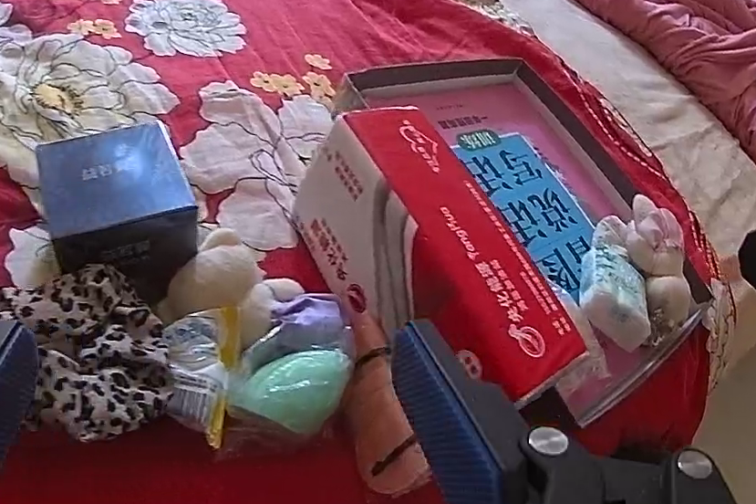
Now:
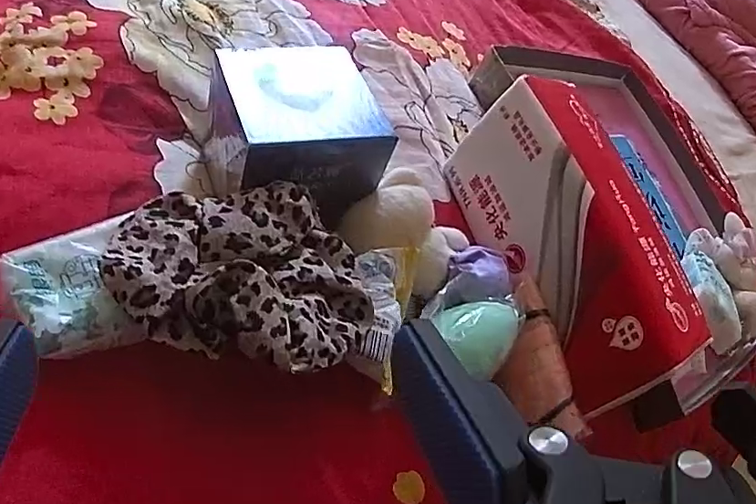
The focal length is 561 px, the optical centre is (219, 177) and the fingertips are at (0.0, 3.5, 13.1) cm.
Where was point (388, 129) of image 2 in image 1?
[202, 193]
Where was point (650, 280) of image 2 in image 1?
[487, 309]
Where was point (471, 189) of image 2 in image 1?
[312, 232]
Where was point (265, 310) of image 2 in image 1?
[57, 389]
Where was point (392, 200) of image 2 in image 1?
[208, 264]
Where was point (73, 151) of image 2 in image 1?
out of view
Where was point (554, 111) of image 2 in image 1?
[376, 145]
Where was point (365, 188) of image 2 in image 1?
[187, 253]
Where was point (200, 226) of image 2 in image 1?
[14, 317]
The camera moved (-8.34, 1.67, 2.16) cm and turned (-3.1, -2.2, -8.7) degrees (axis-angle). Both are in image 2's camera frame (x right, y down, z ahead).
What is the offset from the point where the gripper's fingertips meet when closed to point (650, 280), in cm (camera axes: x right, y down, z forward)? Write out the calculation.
Match in image 1: (487, 309)
Lens distortion: too large to triangulate
Estimated depth ≈ 20.4 cm
Right of the camera ≈ 20.4 cm
Down from the camera ≈ 4.9 cm
From the fingertips = (right, down, depth) - fingertips = (20.4, 4.9, 20.4) - (0.0, 3.5, 13.1) = (20.4, 1.4, 7.3) cm
Between the fingers? no
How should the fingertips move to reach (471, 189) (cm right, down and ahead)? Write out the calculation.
Match in image 1: (312, 232)
Lens distortion: too large to triangulate
Estimated depth ≈ 30.5 cm
Right of the camera ≈ 14.7 cm
Down from the camera ≈ 0.7 cm
From the fingertips = (right, down, depth) - fingertips = (14.7, 0.7, 30.5) - (0.0, 3.5, 13.1) = (14.7, -2.8, 17.4) cm
Between the fingers? no
